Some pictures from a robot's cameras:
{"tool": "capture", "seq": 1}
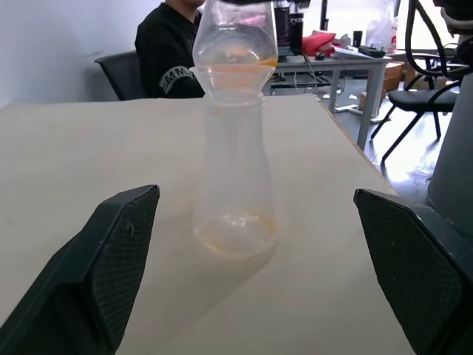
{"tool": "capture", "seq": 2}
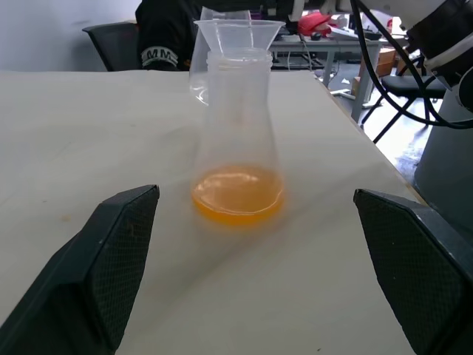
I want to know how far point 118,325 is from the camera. 6.8 cm.
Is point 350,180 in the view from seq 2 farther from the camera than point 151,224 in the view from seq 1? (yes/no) Yes.
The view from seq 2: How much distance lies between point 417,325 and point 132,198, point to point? 7.9 cm.
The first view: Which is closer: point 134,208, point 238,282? Point 134,208.
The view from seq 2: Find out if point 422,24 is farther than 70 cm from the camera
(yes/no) No.
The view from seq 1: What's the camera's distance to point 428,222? 6.8 cm.
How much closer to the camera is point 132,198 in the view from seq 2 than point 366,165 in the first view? 30.2 cm.
